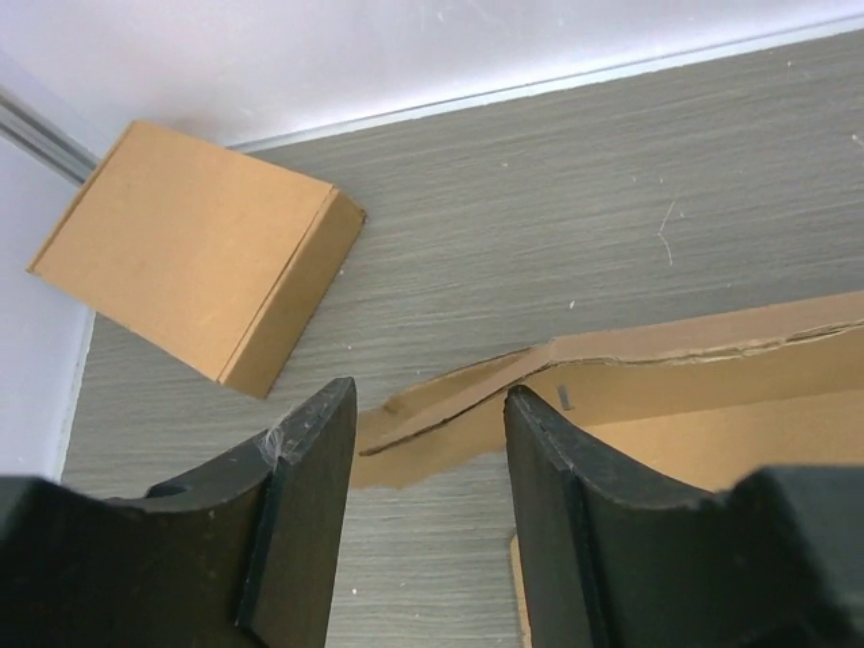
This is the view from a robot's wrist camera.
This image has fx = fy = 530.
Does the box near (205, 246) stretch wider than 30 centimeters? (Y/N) N.
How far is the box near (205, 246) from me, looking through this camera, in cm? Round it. About 44 centimeters.
